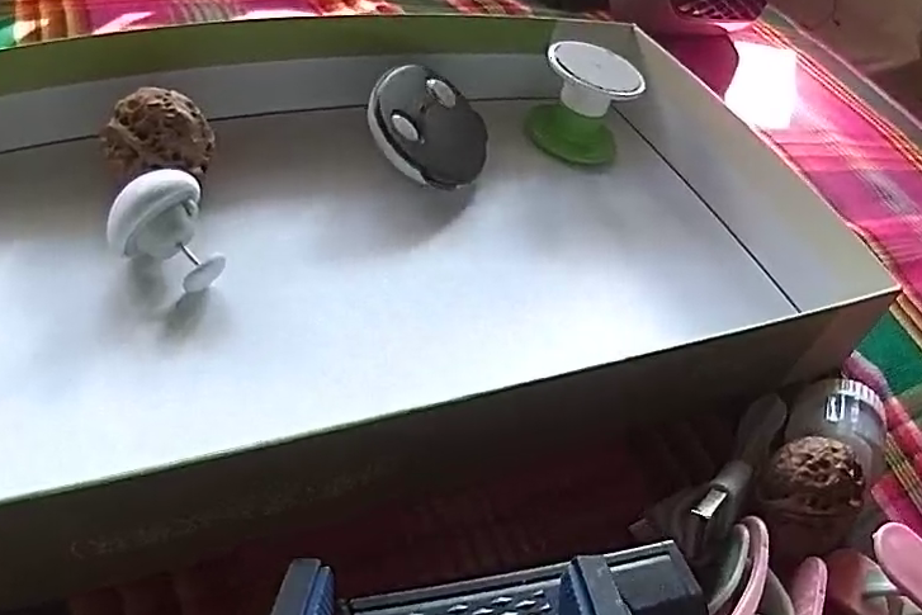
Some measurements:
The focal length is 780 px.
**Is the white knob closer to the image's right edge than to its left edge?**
no

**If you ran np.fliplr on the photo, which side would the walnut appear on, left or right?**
right

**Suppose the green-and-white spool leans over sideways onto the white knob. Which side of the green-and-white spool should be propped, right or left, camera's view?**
left

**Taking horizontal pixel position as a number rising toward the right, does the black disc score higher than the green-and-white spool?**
no

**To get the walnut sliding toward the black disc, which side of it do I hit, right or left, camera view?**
left

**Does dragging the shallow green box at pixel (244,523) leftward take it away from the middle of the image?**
yes

